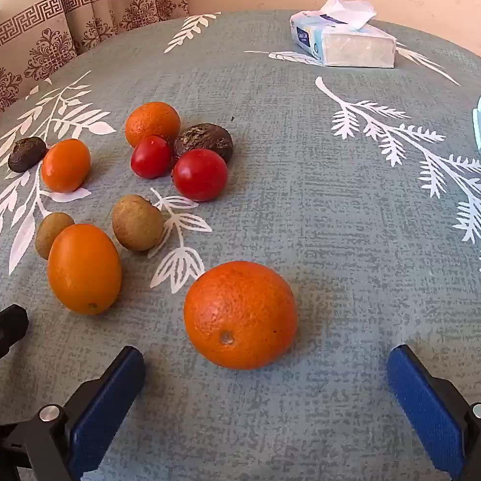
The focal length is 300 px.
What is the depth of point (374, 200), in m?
0.150
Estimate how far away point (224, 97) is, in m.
0.227
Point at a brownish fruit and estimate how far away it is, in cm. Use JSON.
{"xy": [138, 222], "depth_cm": 13.2}
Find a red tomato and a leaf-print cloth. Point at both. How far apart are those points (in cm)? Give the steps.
Red tomato: pixel (200, 174), depth ≈ 14.8 cm
Leaf-print cloth: pixel (292, 468), depth ≈ 8.7 cm
Gap across the image ≈ 12.5 cm
Depth gap = 14.8 - 8.7 = 6.1 cm
Total distance = √(gap across the image² + depth gap²) = √(12.5² + 6.1²) = 13.9 cm
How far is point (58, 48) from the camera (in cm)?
38.3
